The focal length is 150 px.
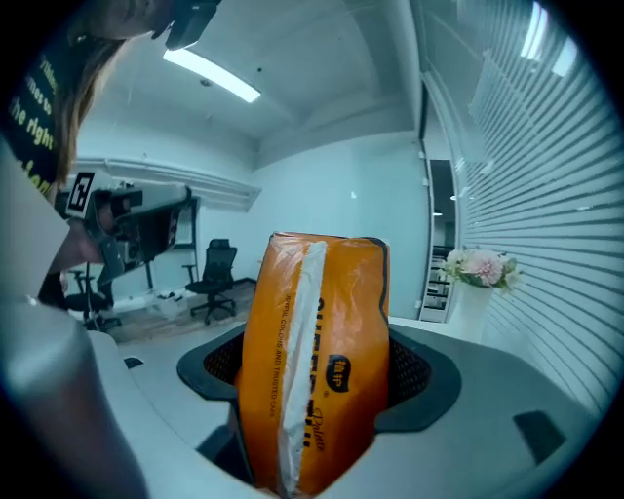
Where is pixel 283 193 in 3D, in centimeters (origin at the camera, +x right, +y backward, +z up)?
(-54.3, -244.0, 101.3)

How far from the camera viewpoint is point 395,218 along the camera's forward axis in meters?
1.584

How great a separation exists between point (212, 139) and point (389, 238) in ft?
11.133

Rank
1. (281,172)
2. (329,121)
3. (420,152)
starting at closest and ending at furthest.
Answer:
1. (420,152)
2. (329,121)
3. (281,172)

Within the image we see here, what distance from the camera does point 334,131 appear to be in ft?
6.160

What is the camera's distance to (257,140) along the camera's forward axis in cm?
276.7

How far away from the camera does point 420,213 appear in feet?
4.679

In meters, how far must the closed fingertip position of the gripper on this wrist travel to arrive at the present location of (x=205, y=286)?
2.172

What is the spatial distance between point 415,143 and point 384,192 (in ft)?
2.467

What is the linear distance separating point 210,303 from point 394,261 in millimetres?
2503

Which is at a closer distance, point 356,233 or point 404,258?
point 404,258

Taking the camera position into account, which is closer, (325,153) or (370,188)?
(370,188)

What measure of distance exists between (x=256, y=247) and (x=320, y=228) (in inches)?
60.08

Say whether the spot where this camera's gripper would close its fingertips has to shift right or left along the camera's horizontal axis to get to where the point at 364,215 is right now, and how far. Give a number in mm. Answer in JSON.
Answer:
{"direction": "right", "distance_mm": 633}

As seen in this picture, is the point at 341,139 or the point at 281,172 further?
the point at 281,172

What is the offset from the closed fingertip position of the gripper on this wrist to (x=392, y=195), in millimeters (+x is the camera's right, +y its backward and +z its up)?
(932, -1463, 720)

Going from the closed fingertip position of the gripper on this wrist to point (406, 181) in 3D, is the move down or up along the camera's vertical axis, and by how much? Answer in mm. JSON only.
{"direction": "up", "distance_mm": 869}

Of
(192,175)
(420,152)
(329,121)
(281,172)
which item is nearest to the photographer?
(420,152)

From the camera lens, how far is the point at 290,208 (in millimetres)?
2378

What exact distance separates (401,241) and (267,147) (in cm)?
302.4

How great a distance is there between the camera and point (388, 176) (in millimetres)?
1564

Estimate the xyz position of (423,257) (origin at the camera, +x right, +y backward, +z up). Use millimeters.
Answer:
(1240, -1452, -71)

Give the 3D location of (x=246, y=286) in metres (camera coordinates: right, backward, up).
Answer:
(-1.448, -2.927, -0.734)

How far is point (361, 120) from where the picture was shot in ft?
5.467

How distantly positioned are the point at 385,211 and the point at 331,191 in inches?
31.43

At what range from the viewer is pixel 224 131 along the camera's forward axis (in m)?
2.142

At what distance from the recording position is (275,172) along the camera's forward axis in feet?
8.226
